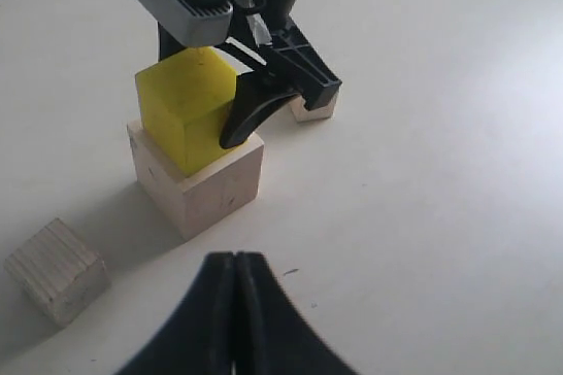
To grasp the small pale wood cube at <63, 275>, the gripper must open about 0.066 m.
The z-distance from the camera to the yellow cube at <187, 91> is 0.343 m.
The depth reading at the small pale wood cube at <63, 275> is 0.355 m.
